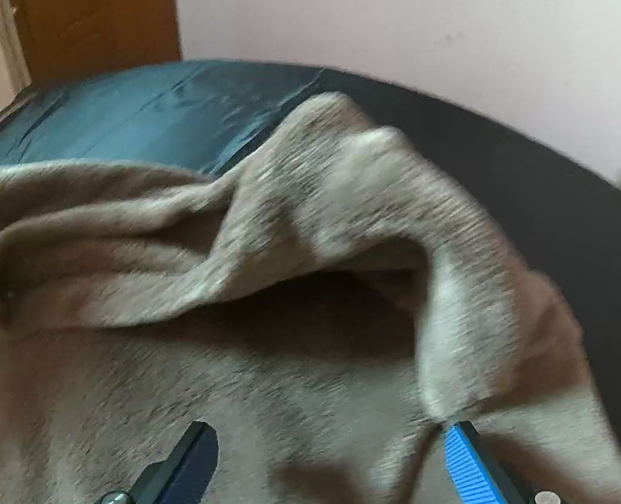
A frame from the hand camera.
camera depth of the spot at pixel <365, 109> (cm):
34.2
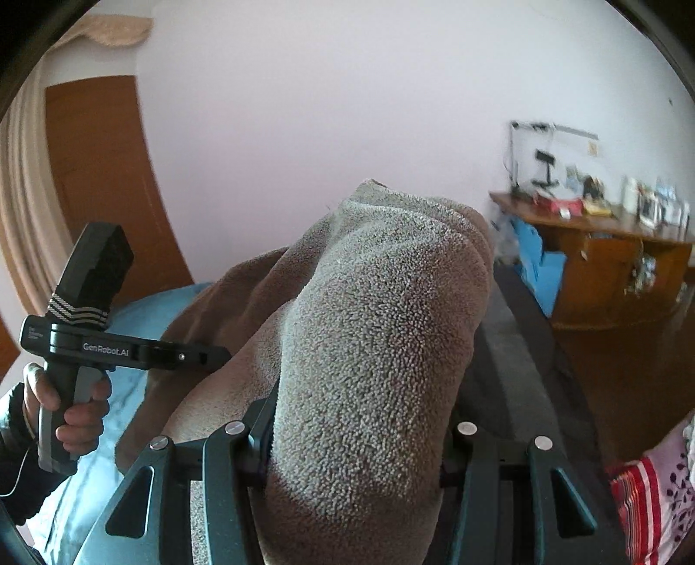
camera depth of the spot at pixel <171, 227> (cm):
160.6
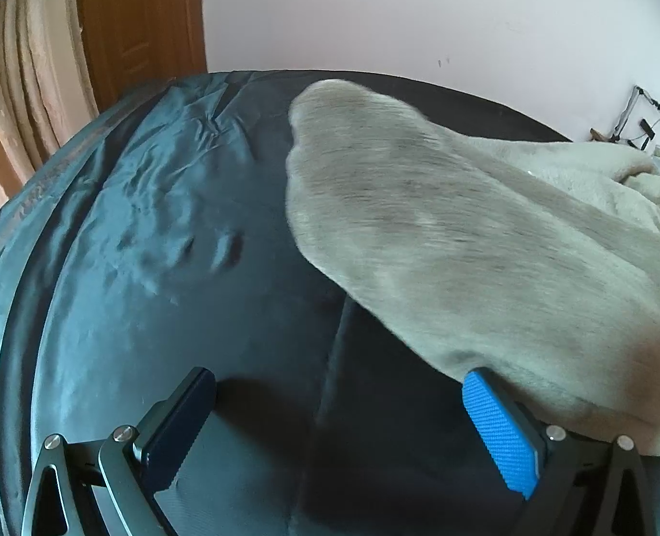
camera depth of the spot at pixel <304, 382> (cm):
12.6
